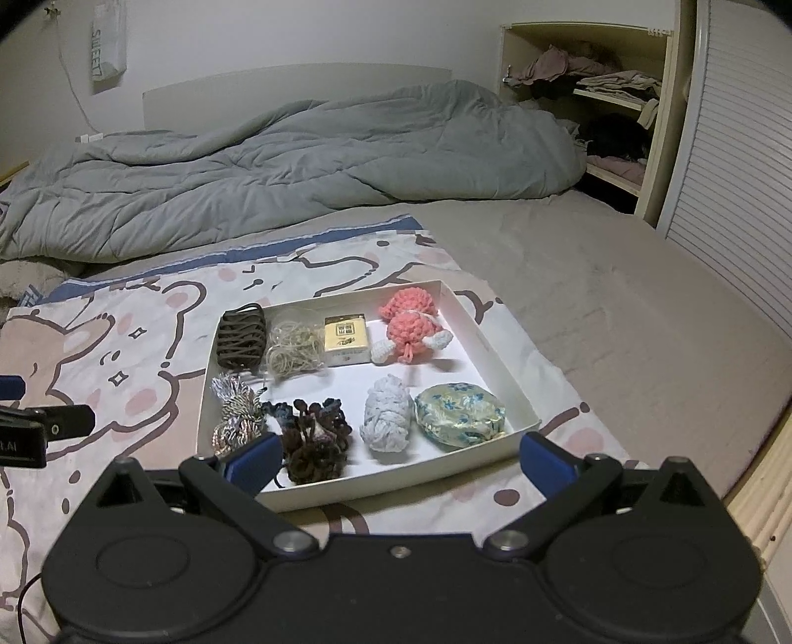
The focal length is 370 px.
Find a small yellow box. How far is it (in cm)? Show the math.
Location: (347, 340)
Endpoints: (323, 343), (368, 338)
Size in pixels = √((368 − 323)² + (343 − 338)²) = 45 px
Physical size ≈ 5.5 cm
Depth = focal length × physical size ÷ size in pixels = 370 × 5.5 ÷ 45 = 45.2 cm
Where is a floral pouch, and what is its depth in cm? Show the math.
Location: (459, 414)
Endpoints: (416, 420), (505, 411)
Size in pixels = √((505 − 416)² + (420 − 411)²) = 89 px
Physical size ≈ 8.7 cm
Depth = focal length × physical size ÷ size in pixels = 370 × 8.7 ÷ 89 = 36.2 cm
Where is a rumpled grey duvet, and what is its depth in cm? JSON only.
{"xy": [297, 164], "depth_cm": 80.9}
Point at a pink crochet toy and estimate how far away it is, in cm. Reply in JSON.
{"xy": [411, 325], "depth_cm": 43.5}
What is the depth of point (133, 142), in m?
0.79
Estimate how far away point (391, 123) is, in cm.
100.5
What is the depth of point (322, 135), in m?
0.96
